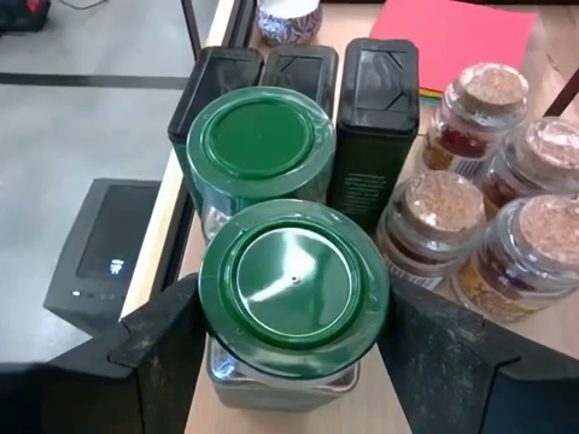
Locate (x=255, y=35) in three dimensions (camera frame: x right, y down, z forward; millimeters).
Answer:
(-34, -174, 373)

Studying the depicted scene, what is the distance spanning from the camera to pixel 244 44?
0.346 m

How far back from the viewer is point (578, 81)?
0.214 meters

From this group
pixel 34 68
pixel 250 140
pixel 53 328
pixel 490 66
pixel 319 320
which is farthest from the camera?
pixel 34 68

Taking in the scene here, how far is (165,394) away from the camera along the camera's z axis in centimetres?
6.3

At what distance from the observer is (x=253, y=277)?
8.7 cm

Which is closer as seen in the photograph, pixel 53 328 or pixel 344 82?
pixel 344 82

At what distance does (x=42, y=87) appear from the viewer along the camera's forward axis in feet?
5.114

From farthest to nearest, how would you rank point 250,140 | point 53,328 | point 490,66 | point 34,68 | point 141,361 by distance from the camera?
point 34,68, point 53,328, point 490,66, point 250,140, point 141,361

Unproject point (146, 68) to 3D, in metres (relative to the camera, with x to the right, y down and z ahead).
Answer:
(-0.601, -0.625, 1.594)

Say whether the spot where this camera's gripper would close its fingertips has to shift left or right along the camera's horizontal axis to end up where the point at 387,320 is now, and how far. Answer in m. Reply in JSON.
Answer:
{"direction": "right", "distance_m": 0.022}

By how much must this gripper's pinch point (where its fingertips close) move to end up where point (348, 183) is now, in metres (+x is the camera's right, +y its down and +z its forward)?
(0.026, -0.035, 0.071)

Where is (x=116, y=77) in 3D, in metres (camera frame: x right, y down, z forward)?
(-0.724, -0.582, 1.574)

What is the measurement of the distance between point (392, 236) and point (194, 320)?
4.46 inches

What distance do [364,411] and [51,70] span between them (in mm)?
1926

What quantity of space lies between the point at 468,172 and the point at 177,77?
1.546 meters

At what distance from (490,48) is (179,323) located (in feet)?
1.144

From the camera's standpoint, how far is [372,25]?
14.74 inches

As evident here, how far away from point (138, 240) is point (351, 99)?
579 mm

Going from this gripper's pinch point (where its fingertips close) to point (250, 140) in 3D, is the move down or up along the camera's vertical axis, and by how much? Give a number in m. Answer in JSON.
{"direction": "up", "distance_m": 0.044}

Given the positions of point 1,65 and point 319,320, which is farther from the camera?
point 1,65

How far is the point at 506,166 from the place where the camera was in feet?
0.598

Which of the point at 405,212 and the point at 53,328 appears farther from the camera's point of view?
the point at 53,328

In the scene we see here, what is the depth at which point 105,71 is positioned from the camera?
1.595 metres

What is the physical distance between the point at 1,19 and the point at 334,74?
7.452 feet

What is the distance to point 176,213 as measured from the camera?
0.252 metres

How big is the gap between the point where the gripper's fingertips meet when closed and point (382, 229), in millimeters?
80
